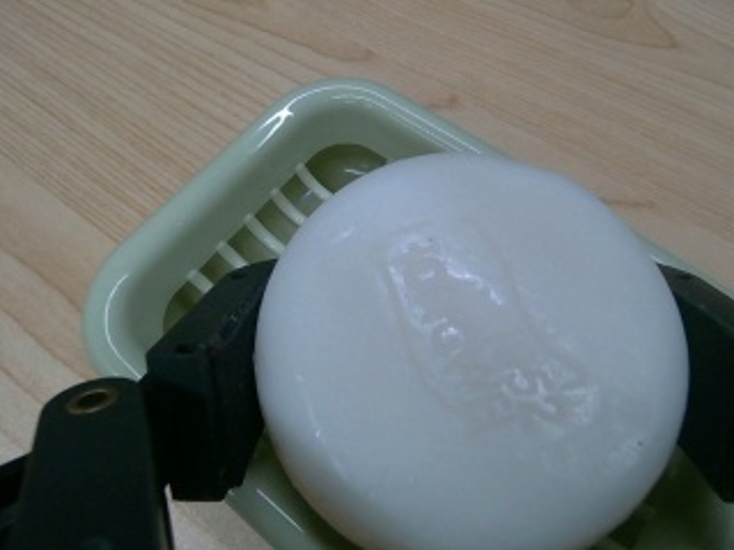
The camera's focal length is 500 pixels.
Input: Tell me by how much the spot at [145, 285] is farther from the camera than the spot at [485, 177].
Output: about 28 millimeters
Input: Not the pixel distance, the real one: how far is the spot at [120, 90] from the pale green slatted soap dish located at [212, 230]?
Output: about 87 millimeters
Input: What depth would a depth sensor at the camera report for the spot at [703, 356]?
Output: about 72 millimeters
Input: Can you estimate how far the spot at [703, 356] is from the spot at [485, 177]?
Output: about 43 millimeters
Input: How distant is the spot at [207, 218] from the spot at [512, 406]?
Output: about 77 millimeters
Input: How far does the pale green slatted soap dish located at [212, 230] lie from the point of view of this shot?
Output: about 112 millimeters
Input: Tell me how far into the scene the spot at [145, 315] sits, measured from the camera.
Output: about 103 millimeters
